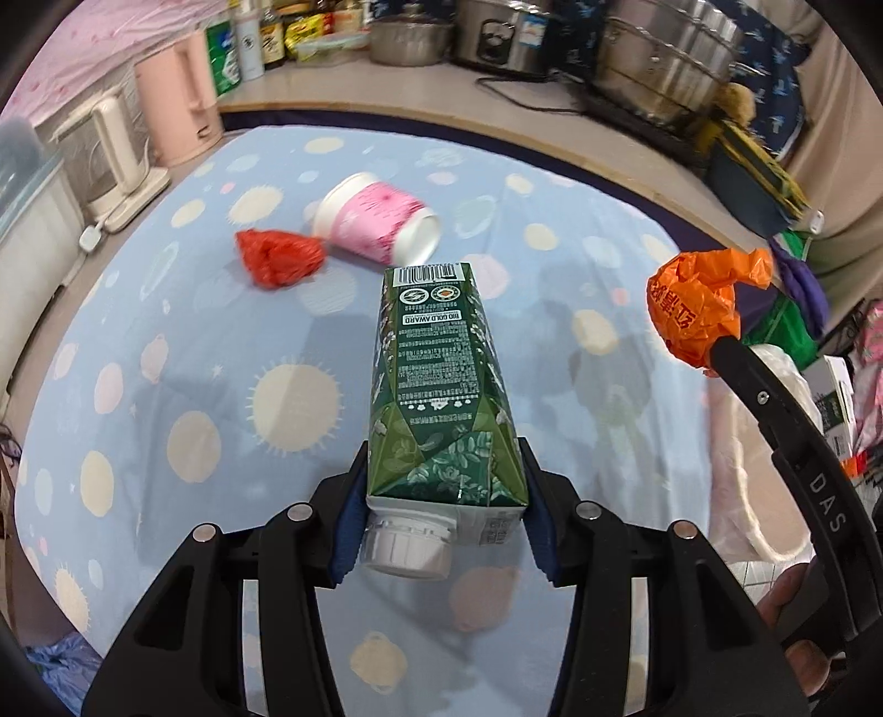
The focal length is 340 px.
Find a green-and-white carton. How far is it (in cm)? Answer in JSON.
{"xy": [446, 471], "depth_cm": 8.6}
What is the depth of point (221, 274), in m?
0.251
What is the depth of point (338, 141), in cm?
36.9
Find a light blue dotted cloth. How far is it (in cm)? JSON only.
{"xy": [197, 396], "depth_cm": 19.9}
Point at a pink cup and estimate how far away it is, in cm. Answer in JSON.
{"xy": [366, 217], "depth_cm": 23.5}
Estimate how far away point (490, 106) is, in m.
0.424
